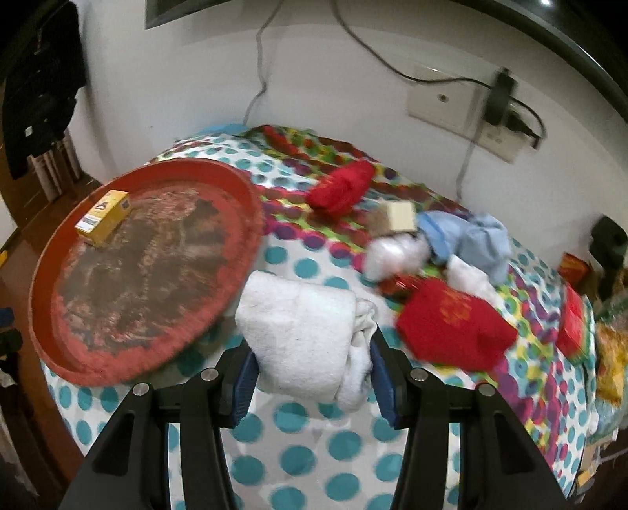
Input: If you stood in front of the camera facing into its lens, which hand would be on the side of the red pouch: left or right? Answer in JSON.
Output: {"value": "left"}
Input: Ignoring the half of the frame that the part of the blue cloth at x=479, y=239 is in, which half remains to look at, left or right? Answer in JSON.
Output: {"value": "left"}
Input: Suppose a robot must pull the red pouch, not push it, so it ends up further off-centre in the image. Which side of the red pouch should the gripper hold, left or right? Answer in JSON.
Output: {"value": "right"}
